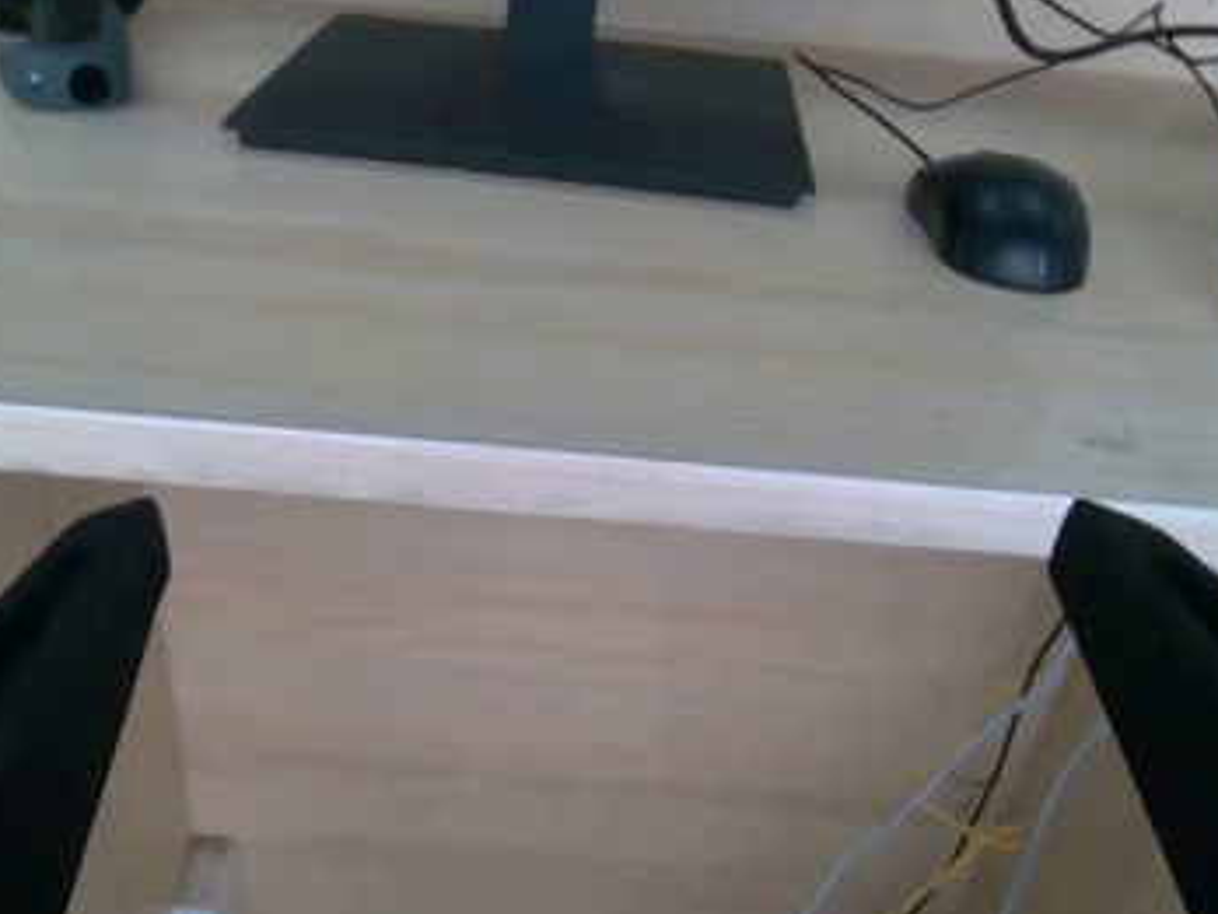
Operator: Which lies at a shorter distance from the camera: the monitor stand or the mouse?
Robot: mouse
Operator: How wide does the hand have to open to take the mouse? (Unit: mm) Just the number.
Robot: 61
